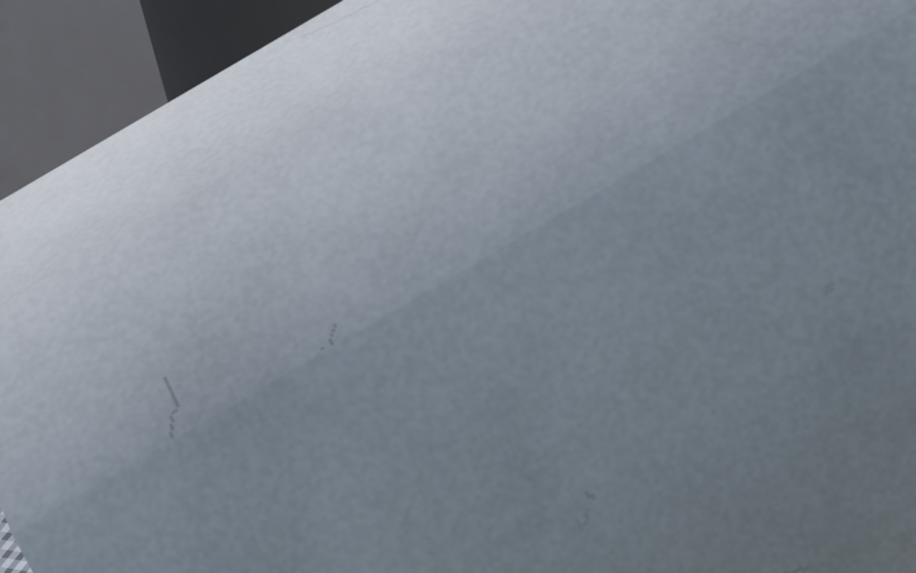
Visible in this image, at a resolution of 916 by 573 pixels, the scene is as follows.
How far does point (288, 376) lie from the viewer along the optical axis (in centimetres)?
20.1

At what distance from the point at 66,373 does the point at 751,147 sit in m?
0.068

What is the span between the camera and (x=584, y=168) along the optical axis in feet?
0.665

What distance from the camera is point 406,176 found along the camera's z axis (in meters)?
0.208

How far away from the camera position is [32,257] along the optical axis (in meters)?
0.220

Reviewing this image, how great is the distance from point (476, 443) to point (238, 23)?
7.9 cm

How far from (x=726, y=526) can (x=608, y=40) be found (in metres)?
0.048

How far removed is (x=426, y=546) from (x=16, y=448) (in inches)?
1.59

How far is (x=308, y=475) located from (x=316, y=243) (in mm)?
23

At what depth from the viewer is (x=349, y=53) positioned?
0.732ft

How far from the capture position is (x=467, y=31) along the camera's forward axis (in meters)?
0.215

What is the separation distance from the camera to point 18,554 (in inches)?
40.99

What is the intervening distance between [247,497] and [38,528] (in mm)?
20

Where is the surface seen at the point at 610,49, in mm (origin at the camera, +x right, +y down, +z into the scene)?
(15, -23, 208)

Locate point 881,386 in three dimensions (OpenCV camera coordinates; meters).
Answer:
(0.039, 0.009, 0.200)

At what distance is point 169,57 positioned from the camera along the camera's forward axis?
0.911 ft

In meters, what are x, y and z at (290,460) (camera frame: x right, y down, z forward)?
(-0.015, 0.016, 0.200)

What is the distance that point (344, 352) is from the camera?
201mm
